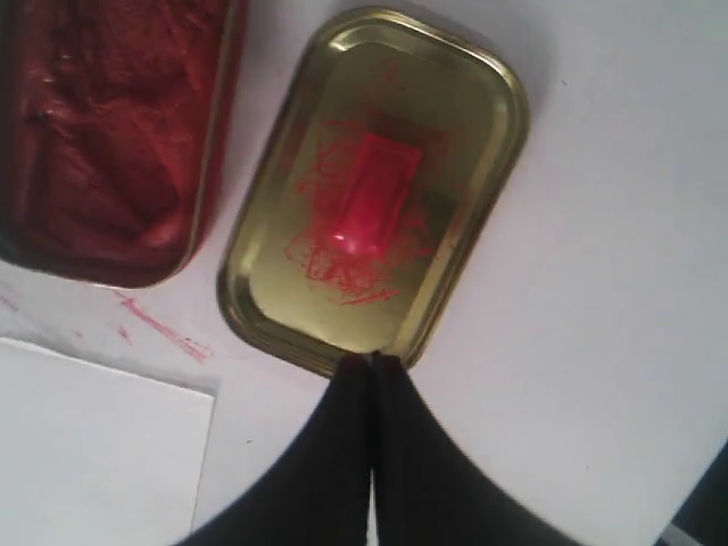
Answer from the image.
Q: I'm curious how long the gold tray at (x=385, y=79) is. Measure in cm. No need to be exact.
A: 14
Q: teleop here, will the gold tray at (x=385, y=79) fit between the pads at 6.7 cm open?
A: No
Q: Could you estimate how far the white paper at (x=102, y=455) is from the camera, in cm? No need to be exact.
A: 24
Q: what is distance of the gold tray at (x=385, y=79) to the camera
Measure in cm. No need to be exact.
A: 20
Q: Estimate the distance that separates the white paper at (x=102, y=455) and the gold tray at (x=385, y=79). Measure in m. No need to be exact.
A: 0.19
